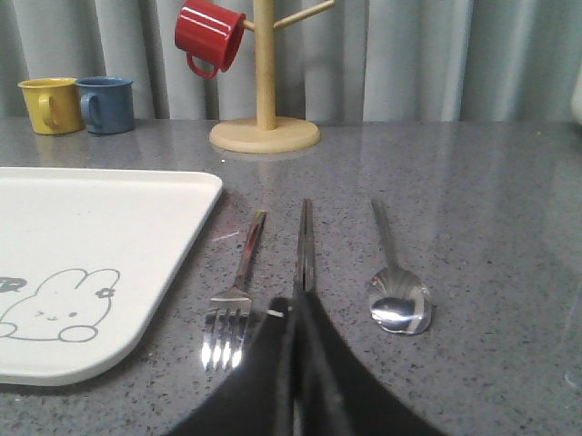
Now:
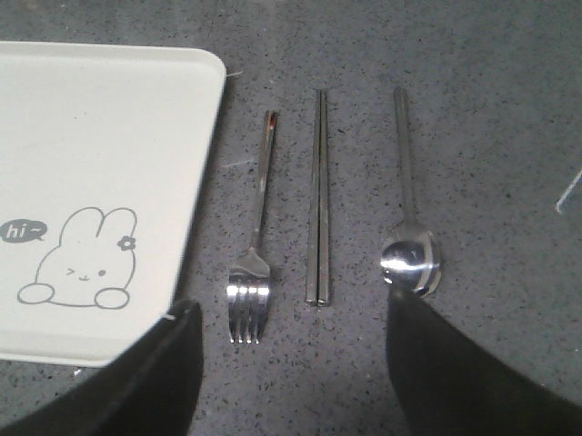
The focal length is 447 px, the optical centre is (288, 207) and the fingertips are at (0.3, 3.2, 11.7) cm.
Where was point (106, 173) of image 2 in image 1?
[98, 247]
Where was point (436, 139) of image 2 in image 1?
[413, 228]
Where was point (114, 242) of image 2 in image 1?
[92, 292]
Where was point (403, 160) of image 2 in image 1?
[383, 236]
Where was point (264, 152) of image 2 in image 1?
[252, 233]
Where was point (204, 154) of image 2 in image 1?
[195, 229]
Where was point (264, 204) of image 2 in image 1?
[249, 266]
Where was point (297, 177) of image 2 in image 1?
[283, 250]
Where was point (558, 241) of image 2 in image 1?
[548, 292]
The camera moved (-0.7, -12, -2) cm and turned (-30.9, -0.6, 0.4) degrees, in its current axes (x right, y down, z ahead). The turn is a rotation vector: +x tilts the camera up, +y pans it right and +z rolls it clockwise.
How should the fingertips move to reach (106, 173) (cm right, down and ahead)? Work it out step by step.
Match in image 1: (98, 247)
Lens distortion: small
Corrected for the turn = (98, 247) rotated by (30.9, 0.6, -0.4) degrees = (83, -7)
Disparity in y = -7 - 173 = -180 px
Pixels from centre = -7 - 207 = -214 px
Depth = (focal length * move down - pixels from centre * move ahead) / disparity = (447 * (-12) - (-214) * (-2)) / (-180) = (-5364 - 428) / (-180) = -5792 / (-180) = 32.2 cm
Right of the camera = (x - centre x) * depth / focal length = (106 - 288) * 32.2 / 447 = -13.1 cm
Down from the camera = (y - centre y) * depth / focal length = (173 - 207) * 32.2 / 447 = -2.4 cm
From the fingertips = (right, down, depth) - fingertips = (-13.1, -2.4, 32.2) - (0.3, 3.2, 11.7) = (-13.4, -5.6, 20.5) cm
Would closing now pinch that exact spot? no
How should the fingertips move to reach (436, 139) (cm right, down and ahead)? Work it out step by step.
Match in image 1: (413, 228)
Lens distortion: small
Corrected for the turn = (413, 228) rotated by (30.9, 0.6, -0.4) degrees = (435, -34)
Disparity in y = -34 - 139 = -173 px
Pixels from centre = -34 - 207 = -241 px
Depth = (focal length * move down - pixels from centre * move ahead) / disparity = (447 * (-12) - (-241) * (-2)) / (-173) = (-5364 - 482) / (-173) = -5846 / (-173) = 33.8 cm
Right of the camera = (x - centre x) * depth / focal length = (436 - 288) * 33.8 / 447 = 11.2 cm
Down from the camera = (y - centre y) * depth / focal length = (139 - 207) * 33.8 / 447 = -5.1 cm
From the fingertips = (right, down, depth) - fingertips = (11.2, -5.1, 33.8) - (0.3, 3.2, 11.7) = (10.9, -8.3, 22.1) cm
Would closing now pinch that exact spot? no
